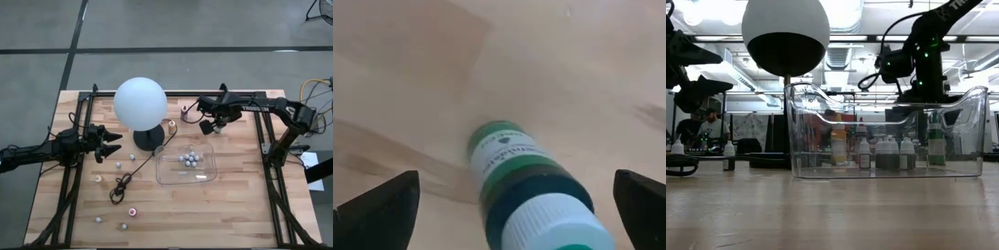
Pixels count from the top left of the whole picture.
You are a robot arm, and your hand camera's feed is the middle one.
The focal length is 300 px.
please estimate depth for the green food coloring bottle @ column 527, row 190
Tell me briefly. Somewhere near 9.5 cm.
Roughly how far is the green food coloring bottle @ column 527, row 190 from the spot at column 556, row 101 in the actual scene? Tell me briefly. Approximately 8.0 cm.
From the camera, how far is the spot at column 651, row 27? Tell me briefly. 16.5 cm or so.
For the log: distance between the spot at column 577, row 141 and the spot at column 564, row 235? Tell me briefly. I get 10.0 cm.
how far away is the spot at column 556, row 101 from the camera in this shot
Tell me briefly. It's roughly 16.4 cm from the lens.
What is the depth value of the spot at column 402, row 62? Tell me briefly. Close to 14.7 cm.
